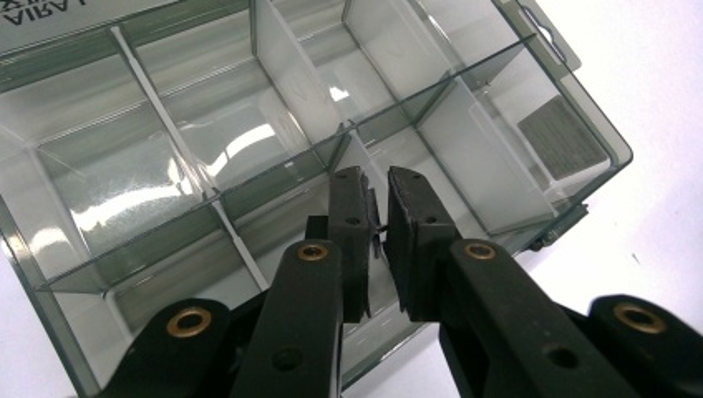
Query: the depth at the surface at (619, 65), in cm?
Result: Approximately 21.6 centimeters.
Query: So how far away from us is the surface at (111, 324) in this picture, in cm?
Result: Approximately 12.1 centimeters.
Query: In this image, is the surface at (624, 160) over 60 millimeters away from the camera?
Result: Yes.
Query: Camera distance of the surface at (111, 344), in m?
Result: Approximately 0.120 meters.
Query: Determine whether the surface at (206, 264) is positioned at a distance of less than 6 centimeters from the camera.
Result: No.
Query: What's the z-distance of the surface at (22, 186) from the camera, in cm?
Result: Approximately 12.7 centimeters.
